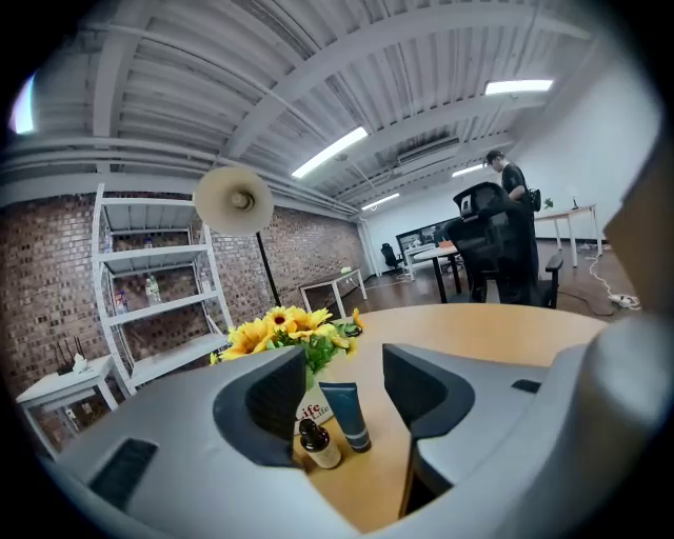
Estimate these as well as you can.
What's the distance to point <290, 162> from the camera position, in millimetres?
2574 mm
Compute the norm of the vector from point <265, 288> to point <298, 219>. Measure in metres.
1.770 m
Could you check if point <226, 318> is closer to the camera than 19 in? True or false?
False
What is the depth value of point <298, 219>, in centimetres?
339.0 cm
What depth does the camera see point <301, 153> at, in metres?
2.431 m
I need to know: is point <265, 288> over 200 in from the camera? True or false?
False
